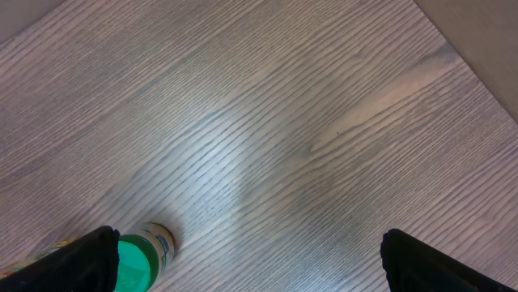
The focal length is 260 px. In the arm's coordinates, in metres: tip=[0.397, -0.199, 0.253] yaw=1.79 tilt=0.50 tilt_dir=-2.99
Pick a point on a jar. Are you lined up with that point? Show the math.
Jar: at (138, 259)
Going straight down, the gripper lands at: (250, 184)
Error right in the picture ≈ -0.112 m
Error up in the picture ≈ -0.069 m
Picture right, in the arm's axes = (cos(yaw), sin(yaw)) = (cos(1.79), sin(1.79)) = (-0.217, 0.976)
Picture up, in the arm's axes = (-sin(yaw), cos(yaw)) = (-0.976, -0.217)
Move = error right × picture right + error up × picture up = -0.112 × (-0.217, 0.976) + (-0.069) × (-0.976, -0.217) = (0.092, -0.094) m
Goal = tip + move = (0.397, -0.199) + (0.092, -0.094) = (0.489, -0.293) m
Length of the move = √(0.092² + (-0.094)²) = 0.132 m
Lined up (within 0.02 m)? 0.132 ≥ 0.02, so no
